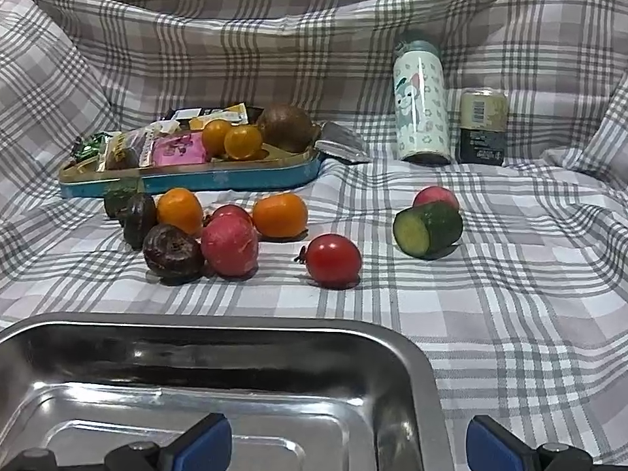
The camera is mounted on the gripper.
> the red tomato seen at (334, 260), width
4.1 cm
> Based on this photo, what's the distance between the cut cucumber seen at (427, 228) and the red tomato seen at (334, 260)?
Estimated: 7.3 cm.
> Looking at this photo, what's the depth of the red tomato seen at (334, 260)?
The red tomato seen at (334, 260) sits about 30.9 cm away.
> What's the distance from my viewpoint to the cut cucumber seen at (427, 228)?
33.7 cm, roughly.
